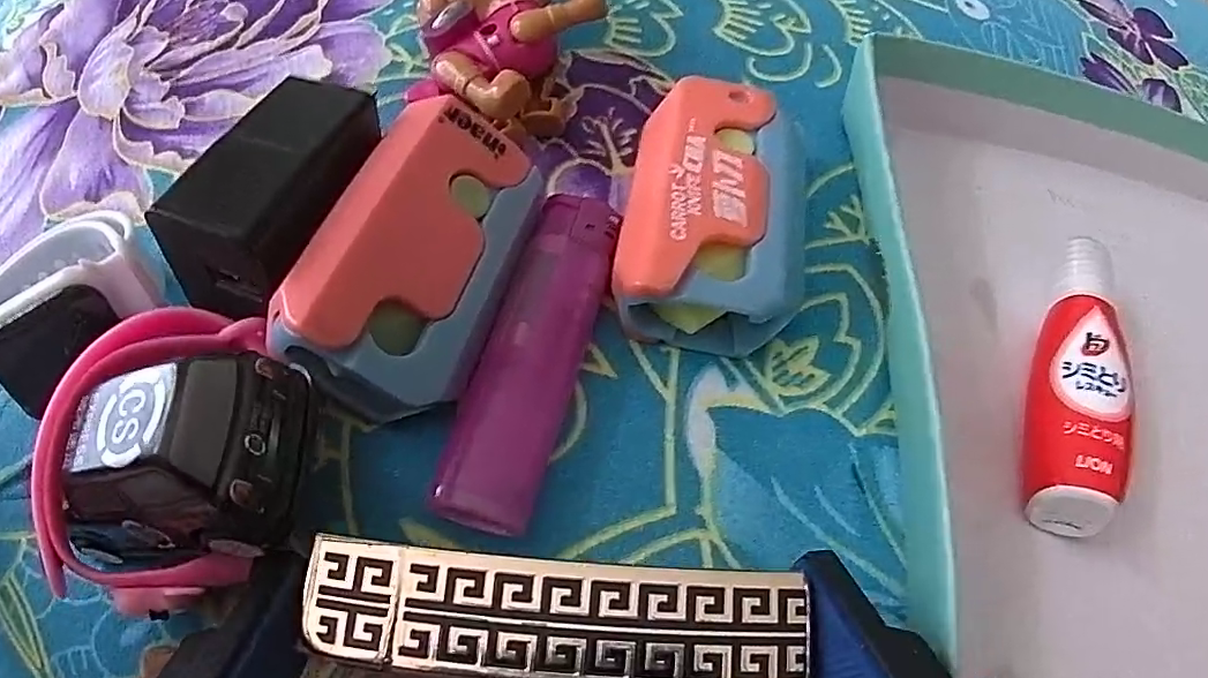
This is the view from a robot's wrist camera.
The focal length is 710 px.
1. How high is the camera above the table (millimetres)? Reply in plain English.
The camera is at 130 mm.
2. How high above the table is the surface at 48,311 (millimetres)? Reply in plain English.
Its height is 27 mm.
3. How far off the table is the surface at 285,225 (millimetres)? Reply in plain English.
Its height is 30 mm.
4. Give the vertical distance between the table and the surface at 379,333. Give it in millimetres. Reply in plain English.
It's 18 mm up.
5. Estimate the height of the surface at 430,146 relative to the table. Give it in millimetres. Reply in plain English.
Its height is 23 mm.
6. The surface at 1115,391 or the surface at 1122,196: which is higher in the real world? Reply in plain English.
It's the surface at 1115,391.
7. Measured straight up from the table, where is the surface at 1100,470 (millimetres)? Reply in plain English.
It's 21 mm up.
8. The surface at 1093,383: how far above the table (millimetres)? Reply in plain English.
Its height is 20 mm.
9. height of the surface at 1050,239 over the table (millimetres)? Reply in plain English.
Its height is 0 mm.
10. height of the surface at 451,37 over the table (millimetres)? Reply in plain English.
Its height is 17 mm.
